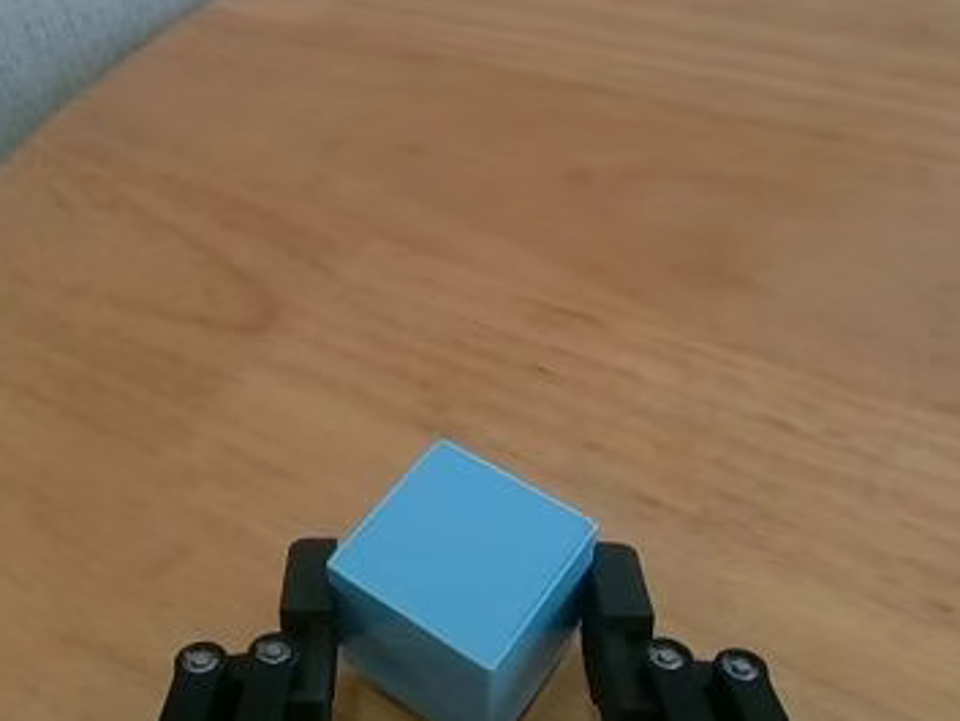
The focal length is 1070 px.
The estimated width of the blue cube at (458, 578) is 1.5 inches.
